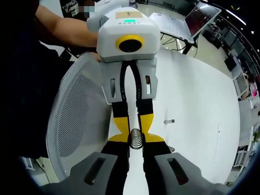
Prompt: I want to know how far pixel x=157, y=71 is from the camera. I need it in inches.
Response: About 14.4 inches

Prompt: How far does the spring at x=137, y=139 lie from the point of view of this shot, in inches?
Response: About 4.0 inches

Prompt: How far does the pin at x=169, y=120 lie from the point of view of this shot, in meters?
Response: About 0.258 meters

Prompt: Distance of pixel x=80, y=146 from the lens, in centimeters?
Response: About 18.9 centimeters

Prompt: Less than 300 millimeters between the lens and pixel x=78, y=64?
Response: Yes

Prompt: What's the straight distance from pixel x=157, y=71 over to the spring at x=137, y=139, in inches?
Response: About 12.9 inches

